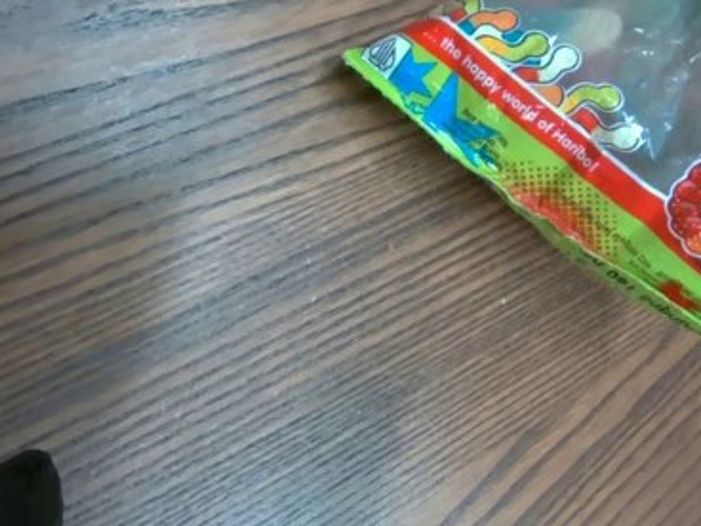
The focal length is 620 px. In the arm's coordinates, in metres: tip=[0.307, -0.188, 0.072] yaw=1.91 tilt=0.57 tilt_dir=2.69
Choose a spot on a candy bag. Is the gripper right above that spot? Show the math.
Candy bag: at (635, 75)
Going straight down, the gripper lands at: (248, 371)
Error right in the picture ≈ 0.090 m
Error up in the picture ≈ 0.080 m
Picture right, in the arm's axes = (cos(yaw), sin(yaw)) = (cos(1.91), sin(1.91)) = (-0.333, 0.943)
Picture up, in the arm's axes = (-sin(yaw), cos(yaw)) = (-0.943, -0.333)
Move = error right * picture right + error up * picture up = 0.090 * (-0.333, 0.943) + 0.080 * (-0.943, -0.333) = (-0.105, 0.058) m
Goal = tip + move = (0.307, -0.188) + (-0.105, 0.058) = (0.202, -0.130) m
Distance to move = sqrt((-0.105)^2 + 0.058^2) = 0.120 m
Lined up (within 0.02 m)? 0.120 >= 0.02, so no
